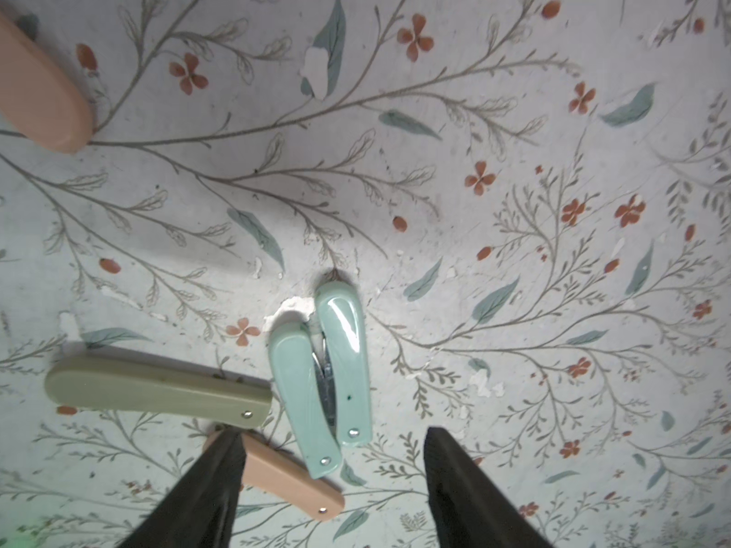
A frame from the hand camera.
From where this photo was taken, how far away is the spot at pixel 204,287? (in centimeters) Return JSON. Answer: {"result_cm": 13.6}
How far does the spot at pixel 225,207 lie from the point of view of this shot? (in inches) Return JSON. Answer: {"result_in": 5.0}
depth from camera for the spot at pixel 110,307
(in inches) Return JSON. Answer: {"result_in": 5.1}
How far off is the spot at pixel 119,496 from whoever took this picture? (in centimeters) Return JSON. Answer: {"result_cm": 16.7}
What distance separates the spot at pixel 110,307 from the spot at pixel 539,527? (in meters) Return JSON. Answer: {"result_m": 0.359}
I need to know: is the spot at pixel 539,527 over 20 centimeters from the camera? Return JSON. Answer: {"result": true}
